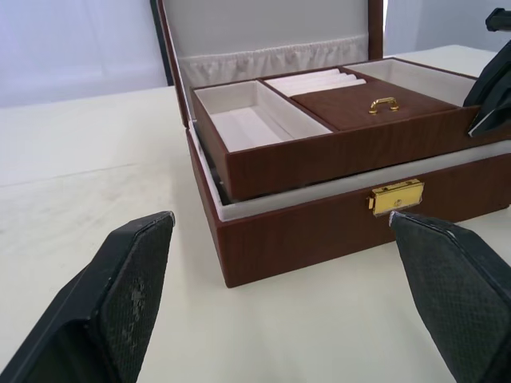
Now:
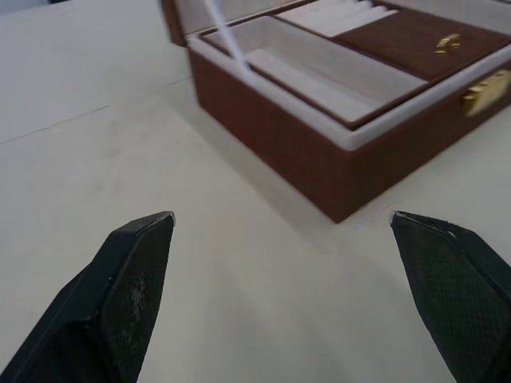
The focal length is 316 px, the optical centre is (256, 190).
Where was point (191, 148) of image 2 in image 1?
[164, 205]
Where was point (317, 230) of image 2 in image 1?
[209, 289]
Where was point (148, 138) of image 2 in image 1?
[140, 192]
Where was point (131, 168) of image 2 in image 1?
[114, 212]
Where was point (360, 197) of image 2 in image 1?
[252, 268]
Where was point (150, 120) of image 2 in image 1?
[151, 179]
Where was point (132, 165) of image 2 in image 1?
[116, 210]
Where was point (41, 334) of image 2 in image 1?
on the gripper
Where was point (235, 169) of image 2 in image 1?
[183, 227]
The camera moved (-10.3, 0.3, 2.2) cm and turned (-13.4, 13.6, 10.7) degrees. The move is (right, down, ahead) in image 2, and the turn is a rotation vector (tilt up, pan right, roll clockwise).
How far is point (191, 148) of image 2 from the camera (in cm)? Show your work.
Same point in image 1: (164, 205)
Lens distortion: small
Without the rotation = (164, 205) rotated by (13.4, -13.6, -10.7) degrees = (71, 155)
Parallax in x = 71 - 191 = -120 px
Pixels from centre = 71 - 256 = -185 px
Depth = (focal length * move right - pixels from centre * move ahead) / parallax = (316 * (-10.3) - (-185) * 2.2) / (-120) = (-3254.8 - (-407)) / (-120) = -2847.8 / (-120) = 23.7 cm
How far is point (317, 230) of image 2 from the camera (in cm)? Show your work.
Same point in image 1: (209, 289)
Lens distortion: small
Without the rotation = (209, 289) rotated by (13.4, -13.6, -10.7) degrees = (146, 230)
Parallax in x = 146 - 317 = -171 px
Pixels from centre = 146 - 256 = -110 px
Depth = (focal length * move right - pixels from centre * move ahead) / parallax = (316 * (-10.3) - (-110) * 2.2) / (-171) = (-3254.8 - (-242)) / (-171) = -3012.8 / (-171) = 17.6 cm
